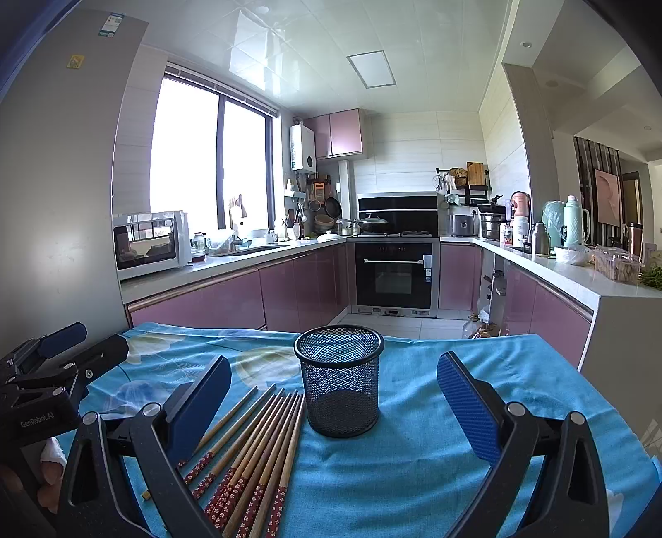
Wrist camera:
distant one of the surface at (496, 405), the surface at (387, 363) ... the surface at (387, 363)
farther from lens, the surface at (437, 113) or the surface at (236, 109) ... the surface at (437, 113)
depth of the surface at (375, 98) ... 2.10 m
